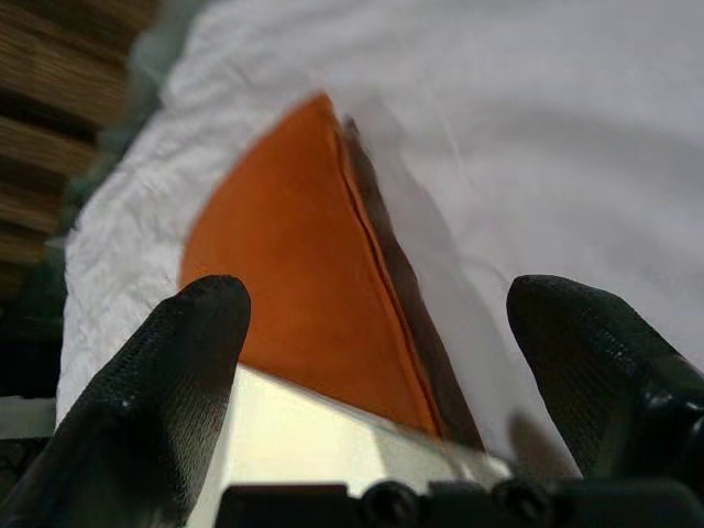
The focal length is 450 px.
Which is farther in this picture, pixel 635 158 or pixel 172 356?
pixel 635 158

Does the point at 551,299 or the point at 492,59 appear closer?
the point at 551,299

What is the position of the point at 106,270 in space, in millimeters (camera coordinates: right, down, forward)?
(-486, 12, 872)

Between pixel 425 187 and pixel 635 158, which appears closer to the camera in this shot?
pixel 635 158

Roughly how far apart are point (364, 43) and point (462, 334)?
300mm

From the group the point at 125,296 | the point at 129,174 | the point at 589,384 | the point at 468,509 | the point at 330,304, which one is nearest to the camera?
the point at 468,509

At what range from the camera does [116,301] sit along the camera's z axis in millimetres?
774

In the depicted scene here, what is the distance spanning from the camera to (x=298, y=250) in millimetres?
279

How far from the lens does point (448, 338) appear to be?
25.9 cm

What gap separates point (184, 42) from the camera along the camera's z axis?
30.07 inches

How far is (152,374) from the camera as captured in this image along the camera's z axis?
6.3 cm

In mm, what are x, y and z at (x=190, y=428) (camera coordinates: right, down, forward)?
(-25, 26, 70)

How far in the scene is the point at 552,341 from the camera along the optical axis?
0.09 m

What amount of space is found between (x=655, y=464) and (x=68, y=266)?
1.19 metres

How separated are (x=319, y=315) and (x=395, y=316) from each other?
0.04 meters

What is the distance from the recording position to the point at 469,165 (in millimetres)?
280

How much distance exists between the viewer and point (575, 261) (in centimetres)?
21.1

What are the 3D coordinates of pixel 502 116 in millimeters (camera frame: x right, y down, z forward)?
(92, -91, 270)

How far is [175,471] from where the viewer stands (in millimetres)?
66

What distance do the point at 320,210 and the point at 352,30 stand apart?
0.779 feet

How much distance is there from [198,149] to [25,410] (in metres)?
0.66

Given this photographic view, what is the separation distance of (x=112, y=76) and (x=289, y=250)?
0.71 m

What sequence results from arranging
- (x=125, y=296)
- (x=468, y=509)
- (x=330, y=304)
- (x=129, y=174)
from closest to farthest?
1. (x=468, y=509)
2. (x=330, y=304)
3. (x=125, y=296)
4. (x=129, y=174)
